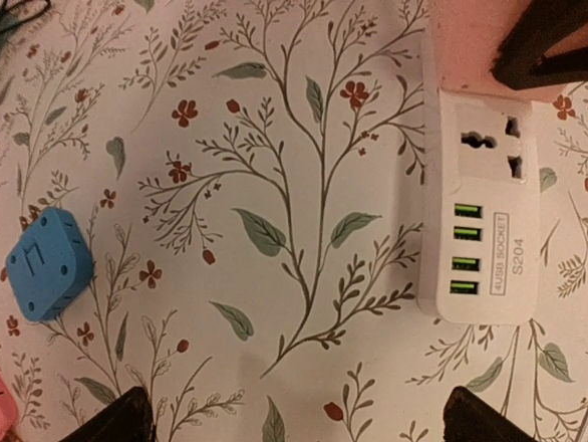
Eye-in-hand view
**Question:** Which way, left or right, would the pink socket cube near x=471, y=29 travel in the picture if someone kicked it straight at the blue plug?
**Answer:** left

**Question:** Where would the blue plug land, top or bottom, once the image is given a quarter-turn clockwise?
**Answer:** top

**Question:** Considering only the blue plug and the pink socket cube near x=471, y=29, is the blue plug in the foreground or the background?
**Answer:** the background

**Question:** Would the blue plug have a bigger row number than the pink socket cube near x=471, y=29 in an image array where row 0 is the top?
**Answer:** yes

